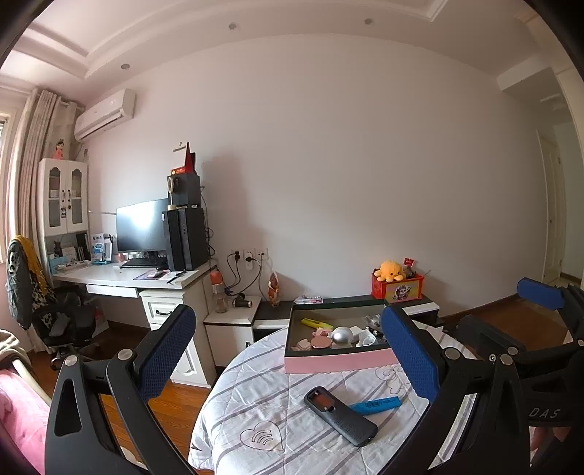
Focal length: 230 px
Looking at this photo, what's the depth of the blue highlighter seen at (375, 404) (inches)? about 10.9 in
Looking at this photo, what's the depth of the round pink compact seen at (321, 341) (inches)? about 17.0 in
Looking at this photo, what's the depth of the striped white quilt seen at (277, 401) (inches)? about 12.7 in
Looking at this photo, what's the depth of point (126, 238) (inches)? about 55.2 in
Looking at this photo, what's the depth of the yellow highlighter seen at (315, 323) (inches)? about 22.9 in
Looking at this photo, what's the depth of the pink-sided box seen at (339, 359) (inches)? about 15.5 in
